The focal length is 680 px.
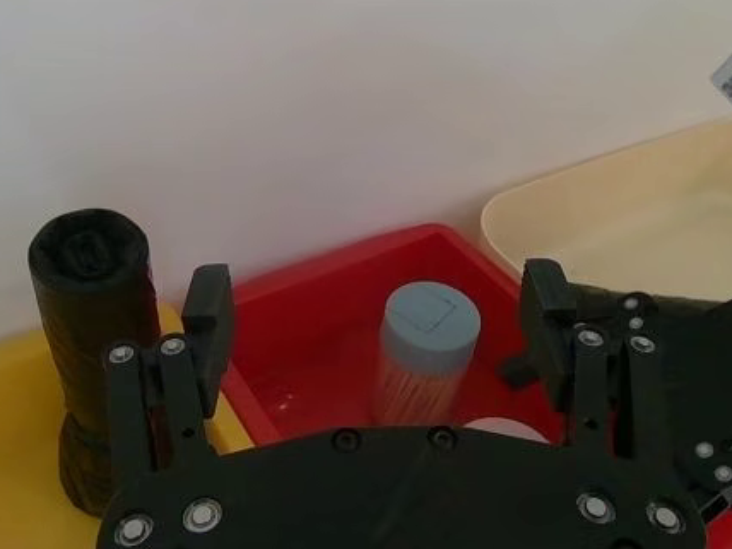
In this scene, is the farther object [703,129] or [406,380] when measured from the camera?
[703,129]

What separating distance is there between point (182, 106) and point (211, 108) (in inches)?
0.56

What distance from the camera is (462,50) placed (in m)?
0.38

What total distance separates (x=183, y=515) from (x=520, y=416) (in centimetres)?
33.8

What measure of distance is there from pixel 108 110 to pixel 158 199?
54 mm

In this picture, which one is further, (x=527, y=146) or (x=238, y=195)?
(x=527, y=146)

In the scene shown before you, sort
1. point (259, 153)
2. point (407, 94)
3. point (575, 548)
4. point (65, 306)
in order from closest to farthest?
point (575, 548)
point (65, 306)
point (259, 153)
point (407, 94)

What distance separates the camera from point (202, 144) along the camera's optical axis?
0.32 meters

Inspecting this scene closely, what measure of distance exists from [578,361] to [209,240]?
25.1cm

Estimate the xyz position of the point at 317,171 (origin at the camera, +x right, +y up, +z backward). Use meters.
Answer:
(-0.027, 0.057, -0.369)

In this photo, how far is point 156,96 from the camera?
29.2cm

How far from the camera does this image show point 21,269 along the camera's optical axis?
31.1 centimetres

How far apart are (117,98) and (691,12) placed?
411mm

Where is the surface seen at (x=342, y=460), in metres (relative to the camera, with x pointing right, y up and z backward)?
(-0.004, -0.031, -0.115)

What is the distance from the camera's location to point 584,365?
0.15m

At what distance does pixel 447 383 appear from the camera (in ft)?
1.19

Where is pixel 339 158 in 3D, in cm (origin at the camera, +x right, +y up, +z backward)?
(-1.5, 6.5, -37.3)

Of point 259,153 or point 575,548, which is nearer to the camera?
point 575,548

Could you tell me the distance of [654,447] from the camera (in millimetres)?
130

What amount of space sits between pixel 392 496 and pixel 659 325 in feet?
0.62

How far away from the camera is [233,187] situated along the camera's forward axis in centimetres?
34.4

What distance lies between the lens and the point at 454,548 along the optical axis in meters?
0.10

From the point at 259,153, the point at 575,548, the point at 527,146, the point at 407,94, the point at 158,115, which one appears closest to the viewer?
the point at 575,548
